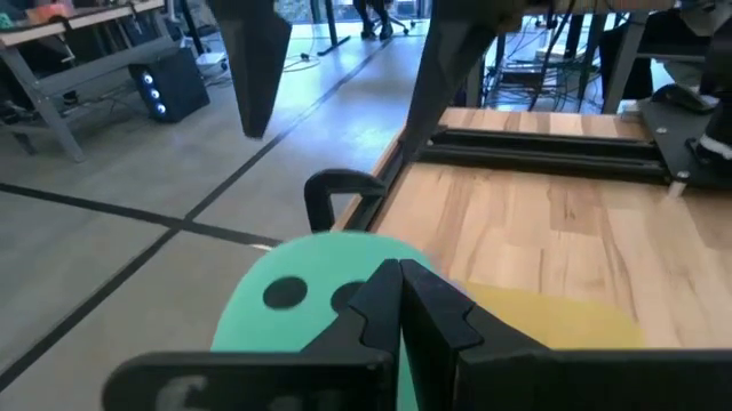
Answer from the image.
Between point (55, 256) and point (472, 51), the one that comes first in depth is point (472, 51).
Comparing point (420, 240) and point (328, 119), the smaller distance from the camera belongs to point (420, 240).
The camera sees point (132, 223) at a depth of 6.6 ft.
The straight-line distance between point (525, 300) and point (132, 223) is 7.3 ft.
The depth of point (525, 300) is 0.9 ft.
